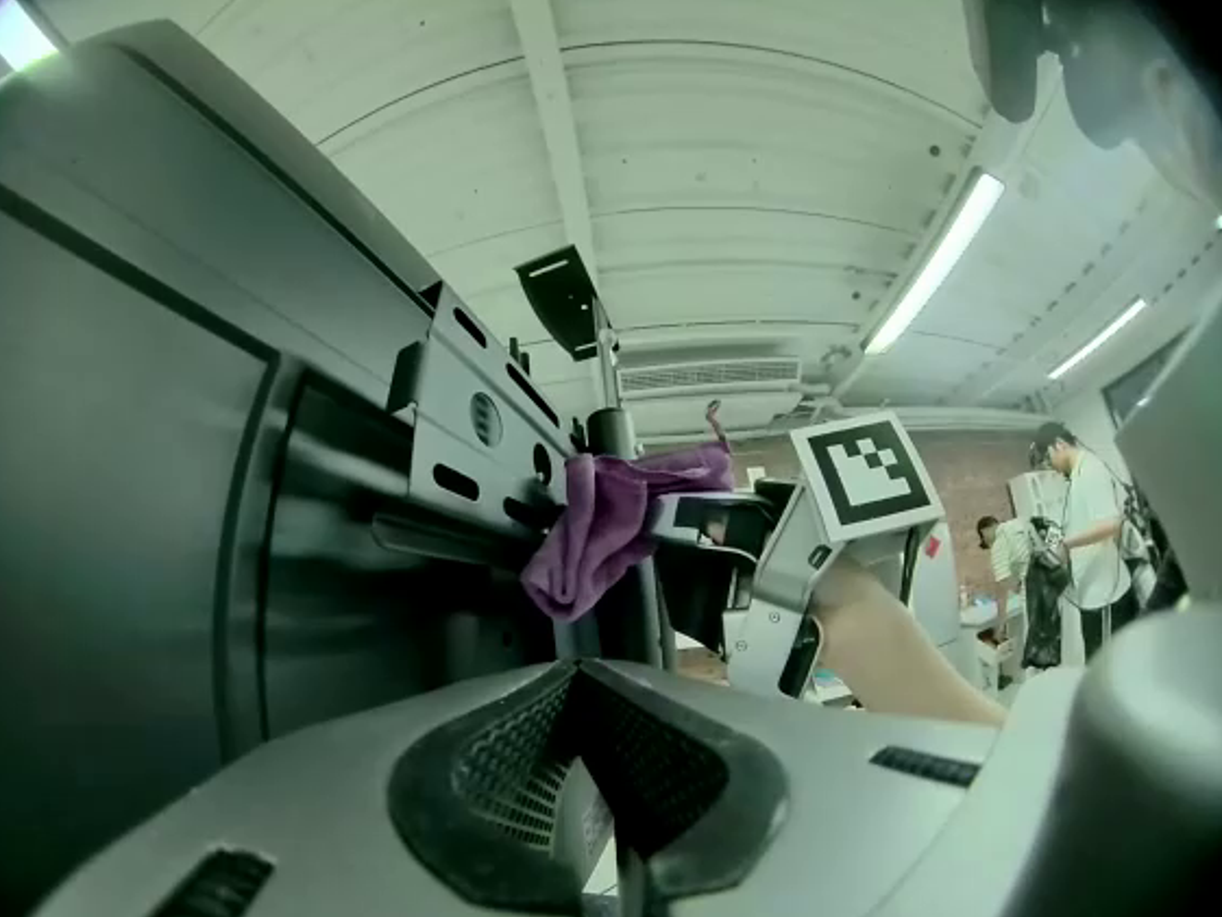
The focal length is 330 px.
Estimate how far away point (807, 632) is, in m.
0.144
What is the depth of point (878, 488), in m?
0.124
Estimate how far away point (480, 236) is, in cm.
128.8
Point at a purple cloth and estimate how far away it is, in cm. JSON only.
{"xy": [595, 541], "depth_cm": 20.2}
